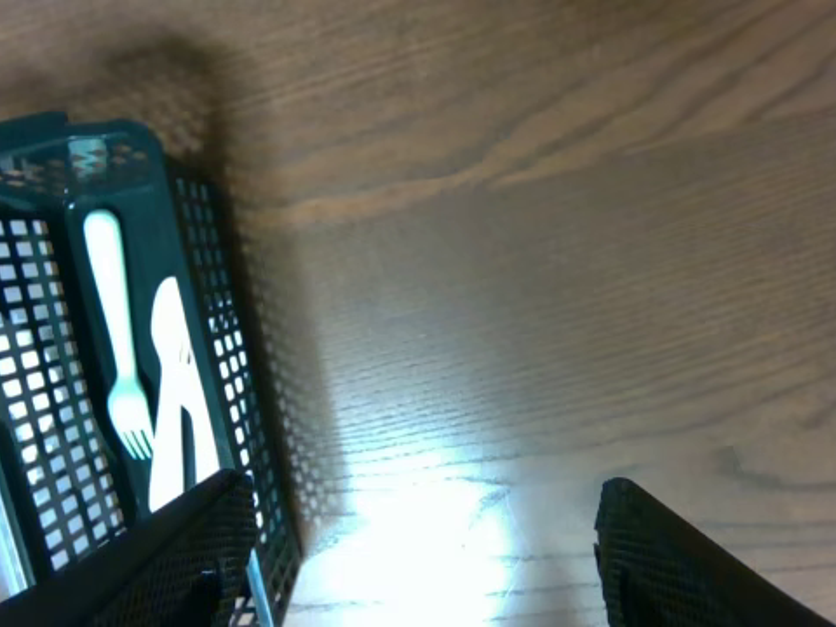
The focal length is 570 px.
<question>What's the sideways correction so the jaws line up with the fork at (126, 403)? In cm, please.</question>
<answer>About 18.5 cm to the left.</answer>
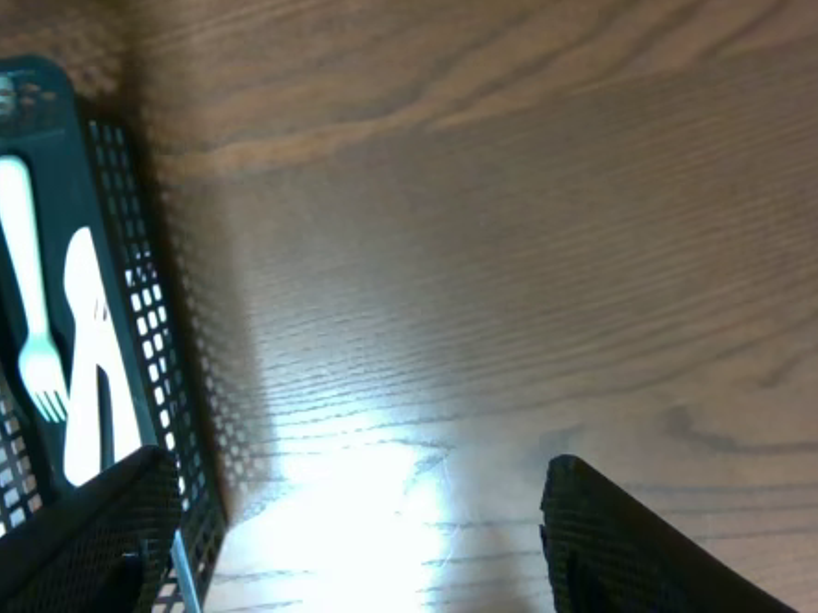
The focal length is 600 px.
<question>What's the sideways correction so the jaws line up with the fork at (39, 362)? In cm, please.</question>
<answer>About 18.5 cm to the left.</answer>
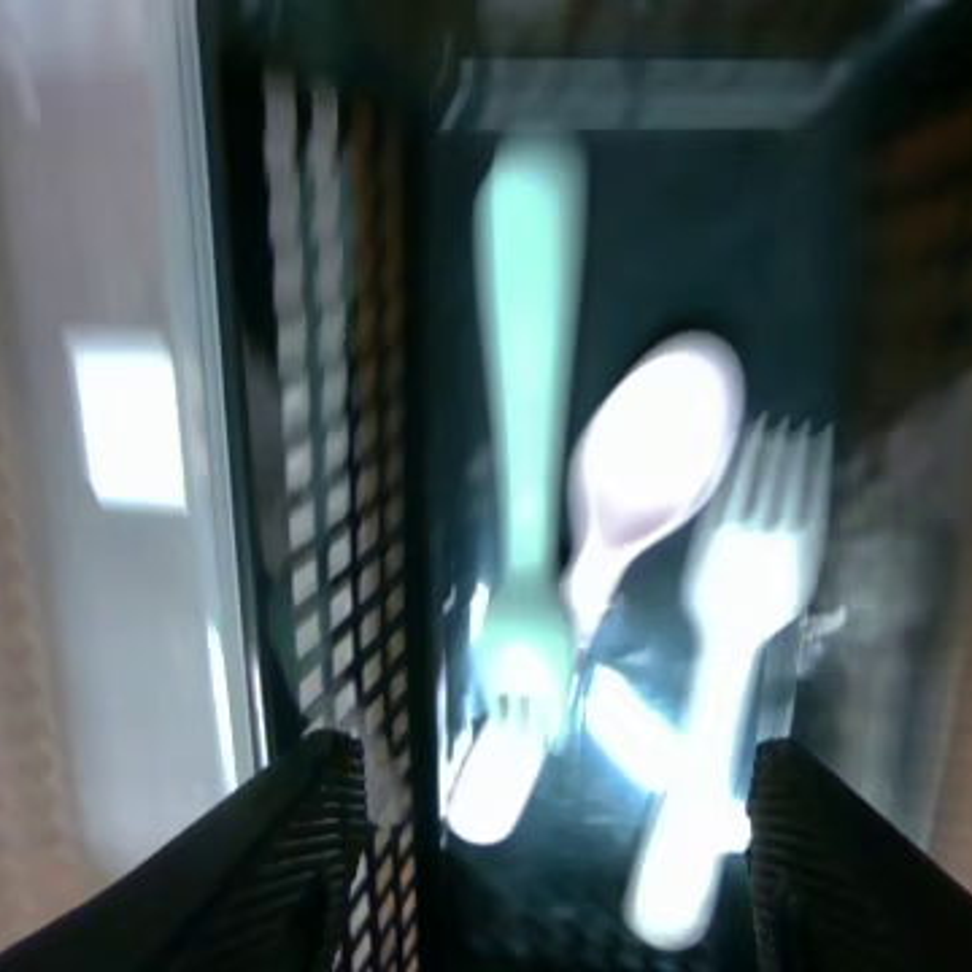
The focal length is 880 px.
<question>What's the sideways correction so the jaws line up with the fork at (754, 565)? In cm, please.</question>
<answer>About 5.2 cm to the right.</answer>
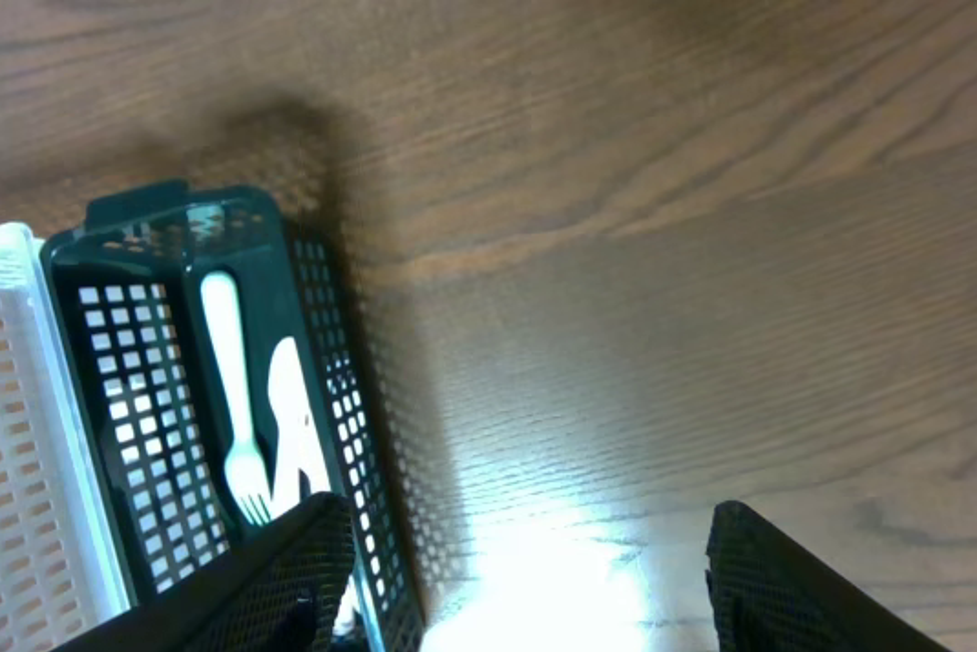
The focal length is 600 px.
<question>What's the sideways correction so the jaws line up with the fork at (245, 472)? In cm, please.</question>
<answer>About 17.2 cm to the left.</answer>
